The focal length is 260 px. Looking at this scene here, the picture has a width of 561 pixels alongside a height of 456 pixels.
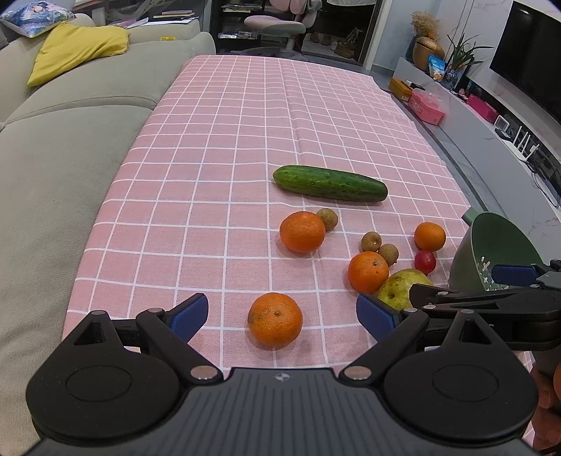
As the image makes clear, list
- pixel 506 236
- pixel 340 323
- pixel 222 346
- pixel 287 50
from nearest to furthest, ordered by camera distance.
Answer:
pixel 222 346 → pixel 340 323 → pixel 506 236 → pixel 287 50

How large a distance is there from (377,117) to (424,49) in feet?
6.582

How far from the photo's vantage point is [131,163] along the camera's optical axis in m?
0.339

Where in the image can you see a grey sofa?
[53, 147]

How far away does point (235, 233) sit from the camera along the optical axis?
291mm

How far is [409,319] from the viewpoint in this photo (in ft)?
0.286

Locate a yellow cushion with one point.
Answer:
[77, 46]

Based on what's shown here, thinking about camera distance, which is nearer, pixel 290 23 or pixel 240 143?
pixel 240 143

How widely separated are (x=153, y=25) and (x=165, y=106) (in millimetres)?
965

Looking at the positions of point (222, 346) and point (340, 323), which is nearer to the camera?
point (222, 346)

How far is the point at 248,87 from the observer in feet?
1.796

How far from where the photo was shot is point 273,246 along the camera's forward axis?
28.7 centimetres

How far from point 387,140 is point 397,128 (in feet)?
0.293

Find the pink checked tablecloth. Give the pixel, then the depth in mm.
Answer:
(217, 147), 383 mm

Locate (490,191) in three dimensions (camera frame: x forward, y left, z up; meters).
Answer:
(1.262, -1.325, 0.269)

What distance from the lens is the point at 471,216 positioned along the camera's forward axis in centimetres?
25.4

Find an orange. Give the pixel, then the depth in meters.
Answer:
[275, 319], 0.201 meters

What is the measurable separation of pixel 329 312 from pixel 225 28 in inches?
109.81

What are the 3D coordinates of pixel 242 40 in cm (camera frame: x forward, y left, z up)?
(194.2, 36.6, 179.9)

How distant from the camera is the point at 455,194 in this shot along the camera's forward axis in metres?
0.423

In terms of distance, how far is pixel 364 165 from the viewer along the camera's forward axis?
1.356 ft
